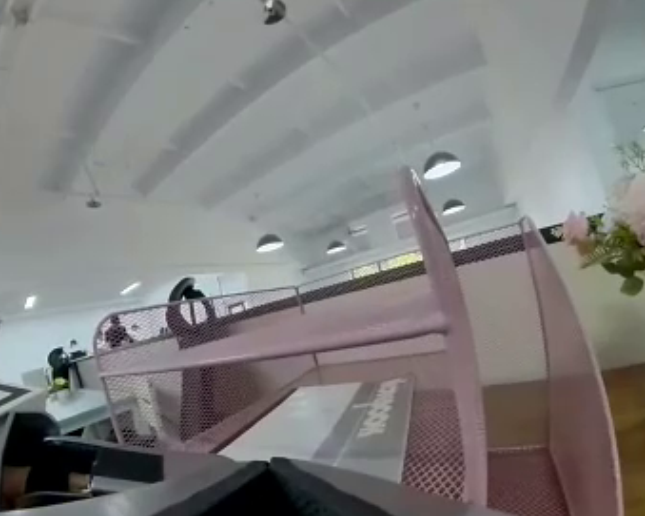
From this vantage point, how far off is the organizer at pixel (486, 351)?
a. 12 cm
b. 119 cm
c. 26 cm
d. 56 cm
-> d. 56 cm
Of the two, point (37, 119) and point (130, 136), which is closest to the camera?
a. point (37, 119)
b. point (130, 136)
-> a. point (37, 119)
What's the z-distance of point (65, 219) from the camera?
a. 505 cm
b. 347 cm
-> b. 347 cm
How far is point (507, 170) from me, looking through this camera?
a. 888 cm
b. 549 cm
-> b. 549 cm
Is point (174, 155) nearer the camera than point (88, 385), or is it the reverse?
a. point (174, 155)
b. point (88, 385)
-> b. point (88, 385)
